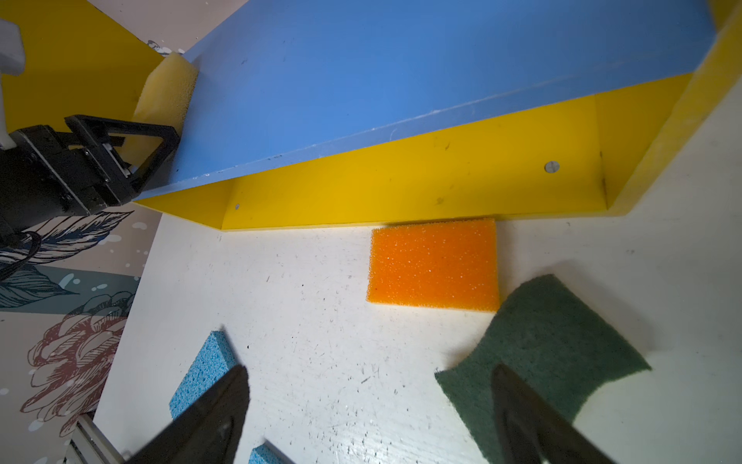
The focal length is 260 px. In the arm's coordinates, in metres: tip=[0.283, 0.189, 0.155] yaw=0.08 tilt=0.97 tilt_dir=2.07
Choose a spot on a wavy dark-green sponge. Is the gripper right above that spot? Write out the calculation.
Wavy dark-green sponge: at (554, 337)
Going straight down, the gripper lands at: (454, 362)
Offset right in the picture ≈ 0.065 m
Offset up in the picture ≈ 0.016 m
Picture right, in the arm's axes = (cos(yaw), sin(yaw)) = (cos(0.08), sin(0.08)) = (0.997, 0.080)
Picture up, in the arm's axes = (-sin(yaw), cos(yaw)) = (-0.080, 0.997)
Move = offset right × picture right + offset up × picture up = 0.065 × (0.997, 0.080) + 0.016 × (-0.080, 0.997) = (0.064, 0.021) m
New position = tip + move = (0.283, 0.189) + (0.064, 0.021) = (0.347, 0.210) m
Length of the move = √(0.064² + 0.021²) = 0.067 m
Lined up (within 0.02 m)? 0.067 ≥ 0.02, so no
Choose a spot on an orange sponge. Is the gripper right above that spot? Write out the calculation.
Orange sponge: at (433, 265)
Going straight down, the gripper lands at: (454, 362)
Offset right in the picture ≈ -0.010 m
Offset up in the picture ≈ 0.070 m
Picture right, in the arm's axes = (cos(yaw), sin(yaw)) = (cos(0.08), sin(0.08)) = (0.997, 0.080)
Picture up, in the arm's axes = (-sin(yaw), cos(yaw)) = (-0.080, 0.997)
Move = offset right × picture right + offset up × picture up = -0.010 × (0.997, 0.080) + 0.070 × (-0.080, 0.997) = (-0.016, 0.069) m
New position = tip + move = (0.283, 0.189) + (-0.016, 0.069) = (0.267, 0.258) m
Length of the move = √((-0.016)² + 0.069²) = 0.071 m
Lined up (within 0.02 m)? 0.071 ≥ 0.02, so no
